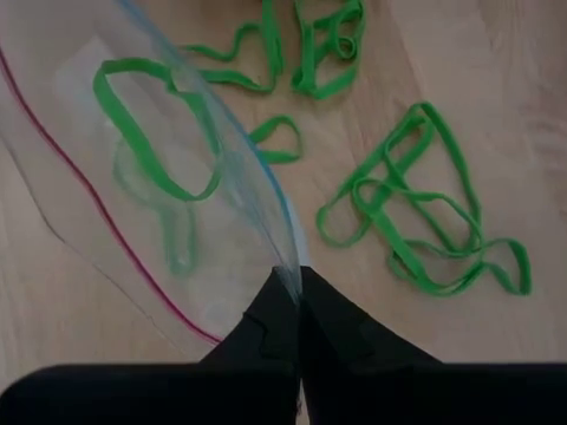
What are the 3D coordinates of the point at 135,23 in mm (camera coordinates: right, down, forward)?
(-86, -109, 216)

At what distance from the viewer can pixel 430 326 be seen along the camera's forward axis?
0.185 metres

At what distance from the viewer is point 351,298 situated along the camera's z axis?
7.45 inches

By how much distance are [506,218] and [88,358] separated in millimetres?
222

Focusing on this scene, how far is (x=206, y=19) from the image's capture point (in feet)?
0.699

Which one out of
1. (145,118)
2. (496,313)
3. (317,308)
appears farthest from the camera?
(145,118)

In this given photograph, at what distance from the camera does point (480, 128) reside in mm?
197

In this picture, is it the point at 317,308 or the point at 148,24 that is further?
the point at 148,24

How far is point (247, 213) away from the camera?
19.7cm

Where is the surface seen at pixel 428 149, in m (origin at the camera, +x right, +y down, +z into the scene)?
(0.073, -0.032, 0.197)

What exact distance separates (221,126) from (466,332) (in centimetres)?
15.9

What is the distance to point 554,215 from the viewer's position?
0.189 meters

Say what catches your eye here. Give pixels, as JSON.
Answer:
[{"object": "green band", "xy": [156, 130]}]

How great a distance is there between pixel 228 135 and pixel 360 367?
16.5 cm

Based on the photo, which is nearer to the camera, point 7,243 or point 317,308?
point 317,308

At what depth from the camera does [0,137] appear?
0.211m

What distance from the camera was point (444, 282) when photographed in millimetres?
188

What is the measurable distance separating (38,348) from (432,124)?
0.236m
